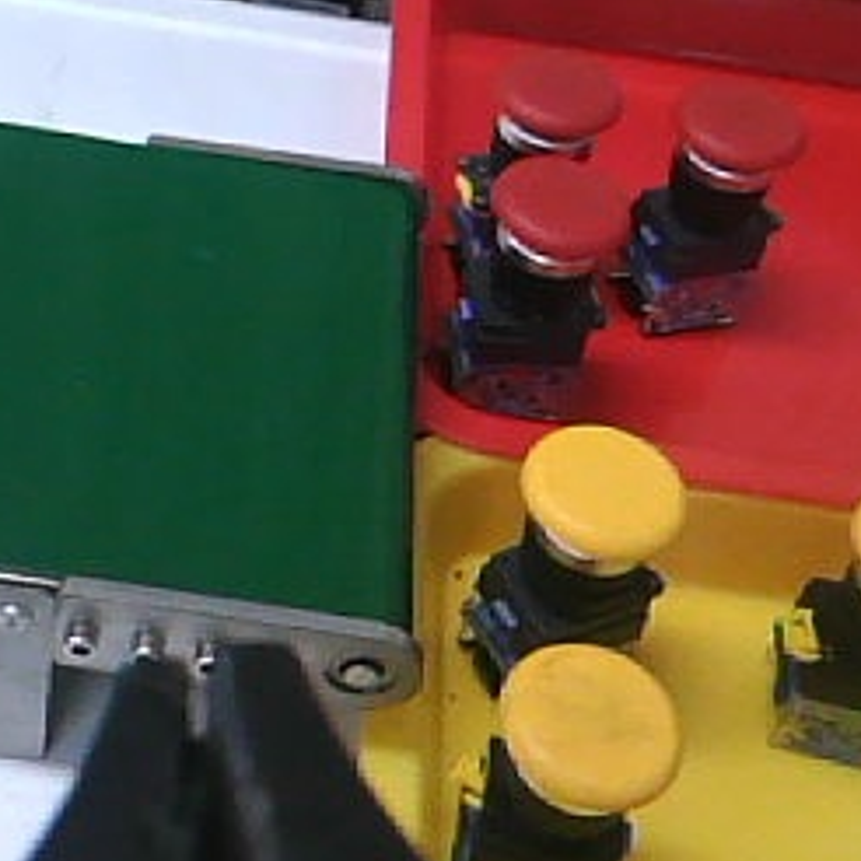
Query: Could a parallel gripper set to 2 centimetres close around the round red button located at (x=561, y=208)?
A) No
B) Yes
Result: A
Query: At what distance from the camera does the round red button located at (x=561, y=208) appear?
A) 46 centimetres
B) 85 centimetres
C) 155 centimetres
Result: A
